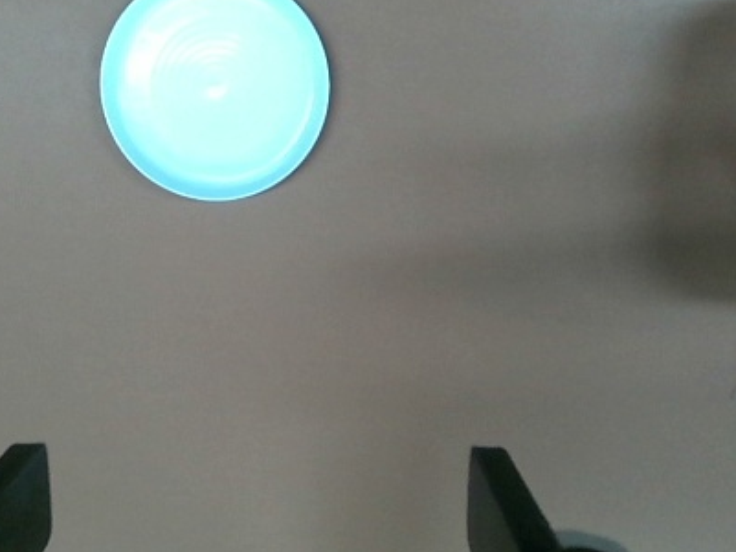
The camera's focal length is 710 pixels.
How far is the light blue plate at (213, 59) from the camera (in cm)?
58.2
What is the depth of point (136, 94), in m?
0.590
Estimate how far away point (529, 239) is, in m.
0.610
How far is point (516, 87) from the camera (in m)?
0.588
